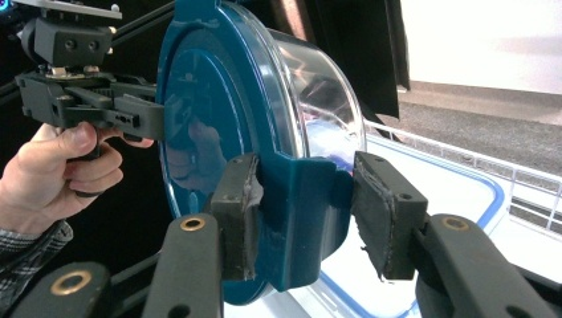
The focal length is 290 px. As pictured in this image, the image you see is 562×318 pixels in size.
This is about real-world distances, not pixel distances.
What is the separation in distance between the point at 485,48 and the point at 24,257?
5.844 ft

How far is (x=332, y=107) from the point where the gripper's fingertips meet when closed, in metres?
0.03

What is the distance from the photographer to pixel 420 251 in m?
0.07

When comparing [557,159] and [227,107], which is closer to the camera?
[227,107]

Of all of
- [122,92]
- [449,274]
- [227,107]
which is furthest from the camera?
[122,92]

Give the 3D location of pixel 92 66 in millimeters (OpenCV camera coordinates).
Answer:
(-161, -79, 244)

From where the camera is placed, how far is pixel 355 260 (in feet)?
0.56

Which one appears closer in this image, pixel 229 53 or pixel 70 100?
pixel 229 53

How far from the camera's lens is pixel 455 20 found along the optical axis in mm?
1388

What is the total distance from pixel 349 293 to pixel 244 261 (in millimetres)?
110

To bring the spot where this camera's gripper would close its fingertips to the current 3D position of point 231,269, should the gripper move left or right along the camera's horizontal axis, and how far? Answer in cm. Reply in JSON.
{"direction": "left", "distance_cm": 2.1}

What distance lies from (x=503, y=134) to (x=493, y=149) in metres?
0.11

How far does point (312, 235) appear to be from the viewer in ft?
0.31

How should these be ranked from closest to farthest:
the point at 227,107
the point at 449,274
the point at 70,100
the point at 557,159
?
1. the point at 449,274
2. the point at 227,107
3. the point at 70,100
4. the point at 557,159

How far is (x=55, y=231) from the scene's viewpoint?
28.6 centimetres

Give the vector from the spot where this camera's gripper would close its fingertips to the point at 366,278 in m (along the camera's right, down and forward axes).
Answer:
(0.039, 0.061, 0.048)

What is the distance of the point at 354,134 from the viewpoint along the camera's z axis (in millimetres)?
132

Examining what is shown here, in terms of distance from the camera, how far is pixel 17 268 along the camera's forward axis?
28.1 centimetres

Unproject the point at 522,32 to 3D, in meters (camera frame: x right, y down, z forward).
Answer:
(1.054, -0.549, 1.245)

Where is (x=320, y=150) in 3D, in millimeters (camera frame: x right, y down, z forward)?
(15, -3, 108)

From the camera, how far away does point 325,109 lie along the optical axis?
11.9cm

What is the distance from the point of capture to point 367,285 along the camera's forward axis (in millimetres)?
157

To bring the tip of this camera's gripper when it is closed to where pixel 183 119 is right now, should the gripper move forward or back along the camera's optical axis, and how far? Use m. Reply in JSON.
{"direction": "forward", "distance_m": 0.064}

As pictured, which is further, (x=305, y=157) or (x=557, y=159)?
(x=557, y=159)

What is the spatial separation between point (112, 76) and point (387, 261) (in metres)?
0.27

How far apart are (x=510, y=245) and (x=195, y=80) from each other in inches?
18.55
